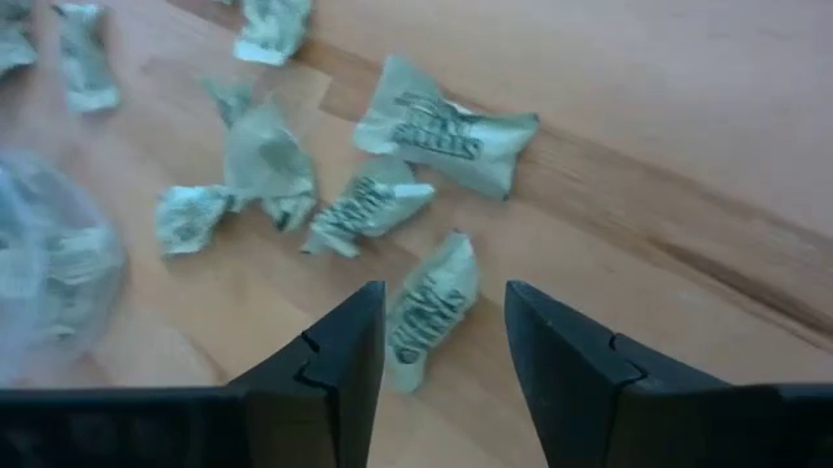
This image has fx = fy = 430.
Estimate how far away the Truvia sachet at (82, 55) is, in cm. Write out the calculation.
True size ≈ 2.2 cm
Edge pixels: (61, 59), (104, 53)
Apparent size = √((104 - 61)² + (59 - 53)²) = 43 px
Distance = focal length · true size / apparent size = 430 · 2.2 / 43 = 22.0 cm
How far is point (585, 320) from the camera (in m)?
0.08
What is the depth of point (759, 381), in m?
0.11
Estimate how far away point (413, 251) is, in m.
0.15
